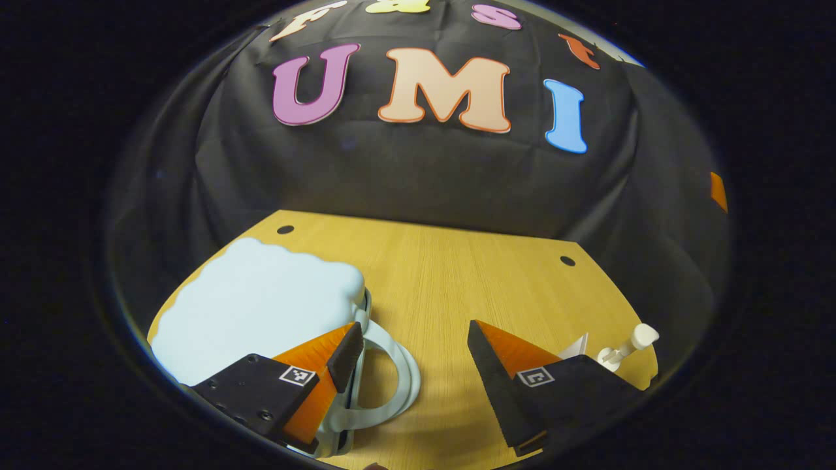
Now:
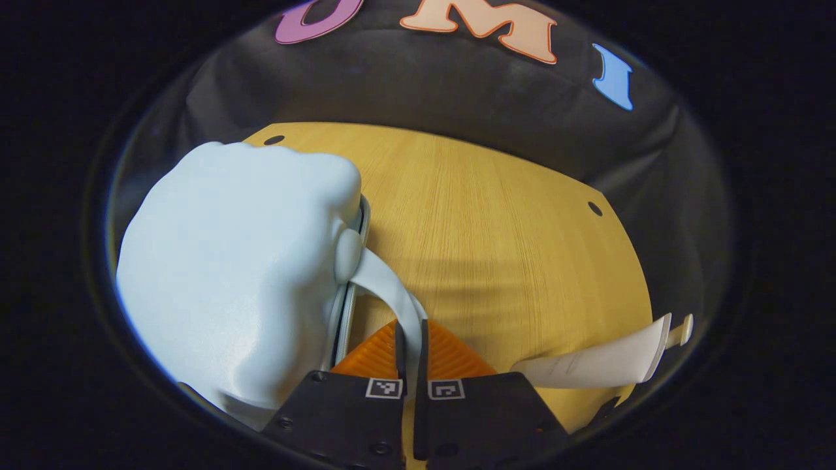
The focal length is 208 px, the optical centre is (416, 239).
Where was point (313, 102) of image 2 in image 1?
[315, 196]
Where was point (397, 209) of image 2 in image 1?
[390, 293]
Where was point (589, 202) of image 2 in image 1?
[561, 257]
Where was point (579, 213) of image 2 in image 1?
[550, 269]
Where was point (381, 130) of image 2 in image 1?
[373, 223]
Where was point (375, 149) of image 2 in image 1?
[370, 242]
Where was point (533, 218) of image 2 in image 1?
[504, 285]
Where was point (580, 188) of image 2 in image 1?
[552, 246]
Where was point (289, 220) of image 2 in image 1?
[322, 305]
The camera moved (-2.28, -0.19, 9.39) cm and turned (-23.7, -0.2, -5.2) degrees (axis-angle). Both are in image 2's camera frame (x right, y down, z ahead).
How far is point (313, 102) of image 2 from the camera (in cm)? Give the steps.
In image 1: (315, 196)
Lens distortion: too large to triangulate
Estimated depth: about 38.1 cm
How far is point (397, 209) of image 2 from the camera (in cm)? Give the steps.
In image 1: (390, 293)
Lens distortion: too large to triangulate
Estimated depth: about 30.2 cm
